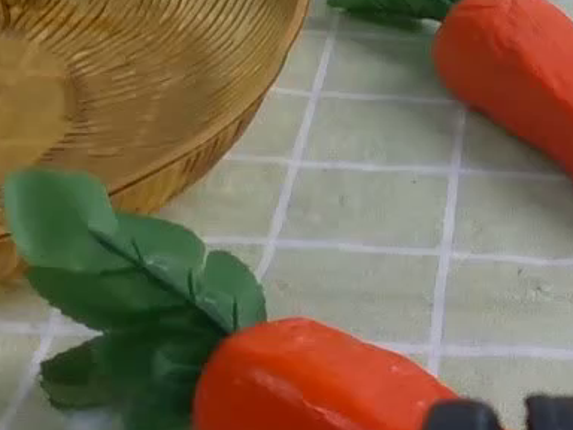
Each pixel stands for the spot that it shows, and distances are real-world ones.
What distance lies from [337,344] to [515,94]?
132 millimetres

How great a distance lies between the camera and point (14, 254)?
32.9 centimetres

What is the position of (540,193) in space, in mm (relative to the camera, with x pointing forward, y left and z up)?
(387, -73, 6)

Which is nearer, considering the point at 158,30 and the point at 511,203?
the point at 511,203

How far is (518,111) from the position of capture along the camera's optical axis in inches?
15.48

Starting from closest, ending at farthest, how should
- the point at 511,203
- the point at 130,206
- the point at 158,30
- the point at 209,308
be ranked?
the point at 209,308 < the point at 130,206 < the point at 511,203 < the point at 158,30

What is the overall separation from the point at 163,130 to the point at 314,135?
45 mm

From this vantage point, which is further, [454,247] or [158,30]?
[158,30]

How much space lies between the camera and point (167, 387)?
0.310m

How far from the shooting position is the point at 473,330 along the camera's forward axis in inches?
13.40

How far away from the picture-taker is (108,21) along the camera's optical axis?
1.545 feet

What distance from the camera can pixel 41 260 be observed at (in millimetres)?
303

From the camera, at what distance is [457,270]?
36.0 cm

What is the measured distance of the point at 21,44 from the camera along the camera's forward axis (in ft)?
1.519

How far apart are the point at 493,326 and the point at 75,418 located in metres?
0.103

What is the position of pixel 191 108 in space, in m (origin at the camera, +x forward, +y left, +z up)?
(0.418, 0.028, 0.033)

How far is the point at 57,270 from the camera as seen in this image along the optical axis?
0.303 m

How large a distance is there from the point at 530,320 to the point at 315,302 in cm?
5.6

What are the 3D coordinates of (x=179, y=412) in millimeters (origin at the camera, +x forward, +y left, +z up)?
(315, 24, -45)

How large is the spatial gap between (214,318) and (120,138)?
0.404 feet

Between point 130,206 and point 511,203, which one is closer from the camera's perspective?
point 130,206

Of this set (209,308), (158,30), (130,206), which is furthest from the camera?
(158,30)

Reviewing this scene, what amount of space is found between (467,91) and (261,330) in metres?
0.149
